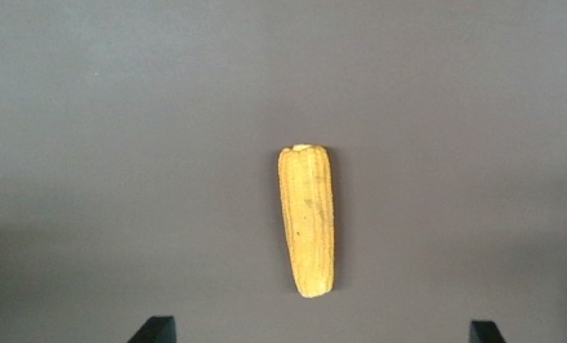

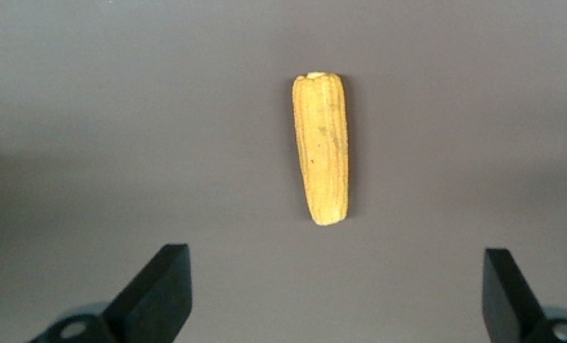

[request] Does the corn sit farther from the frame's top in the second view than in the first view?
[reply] no
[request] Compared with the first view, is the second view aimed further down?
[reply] yes
